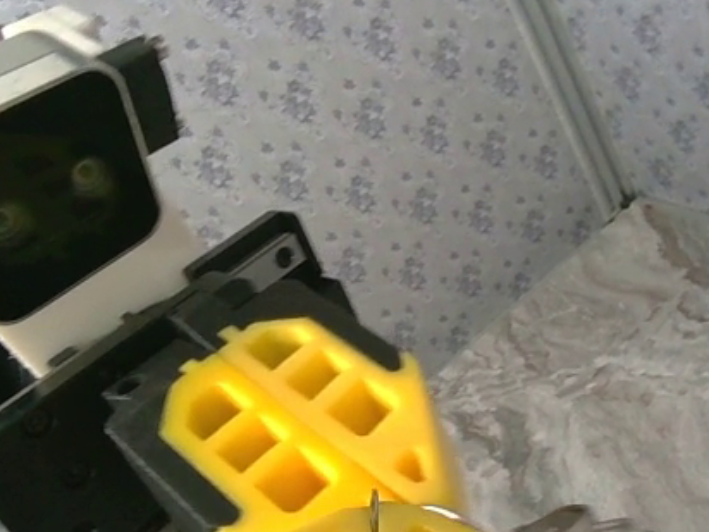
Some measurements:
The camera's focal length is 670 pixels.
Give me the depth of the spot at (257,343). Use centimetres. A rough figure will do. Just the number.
14
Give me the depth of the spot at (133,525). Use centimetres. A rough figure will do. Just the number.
16
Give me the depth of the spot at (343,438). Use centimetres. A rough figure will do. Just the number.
12
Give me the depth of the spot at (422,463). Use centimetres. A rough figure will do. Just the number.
12
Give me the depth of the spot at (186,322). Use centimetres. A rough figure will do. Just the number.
15
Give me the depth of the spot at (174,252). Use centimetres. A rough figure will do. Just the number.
17
